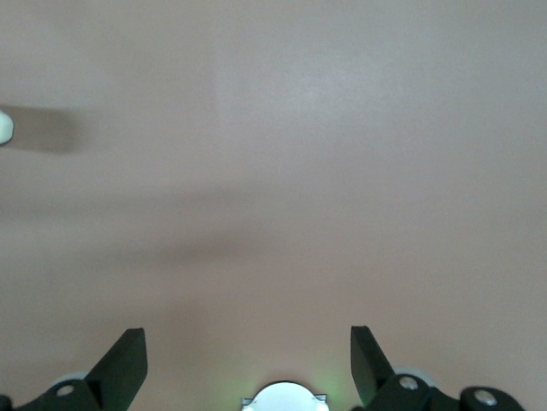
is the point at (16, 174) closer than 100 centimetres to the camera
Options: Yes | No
Yes
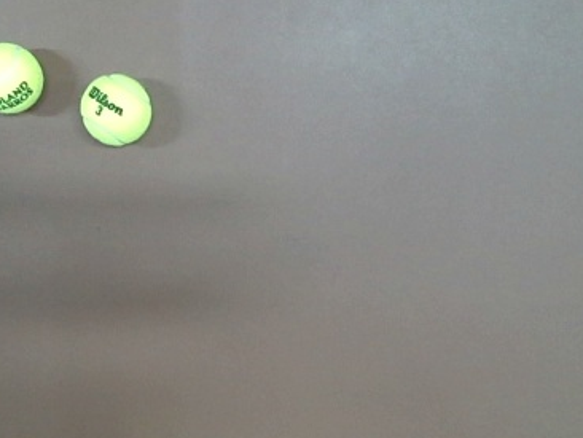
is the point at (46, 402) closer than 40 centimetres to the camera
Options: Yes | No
No
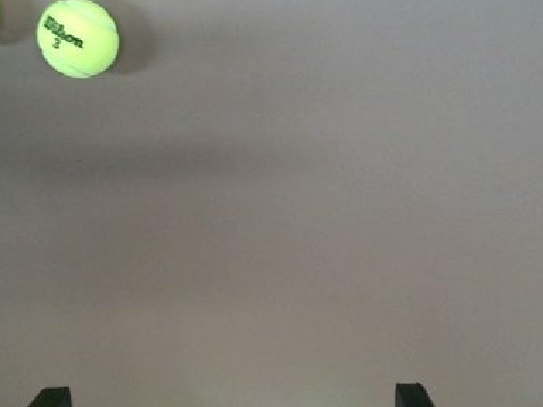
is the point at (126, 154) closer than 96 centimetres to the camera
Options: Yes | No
Yes
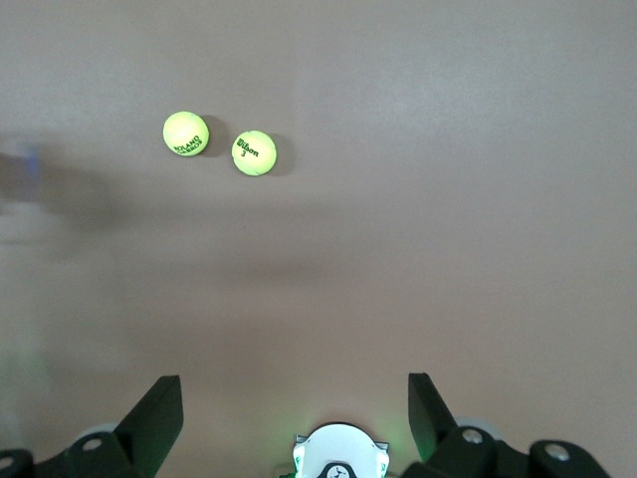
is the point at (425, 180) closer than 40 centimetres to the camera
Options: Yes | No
No
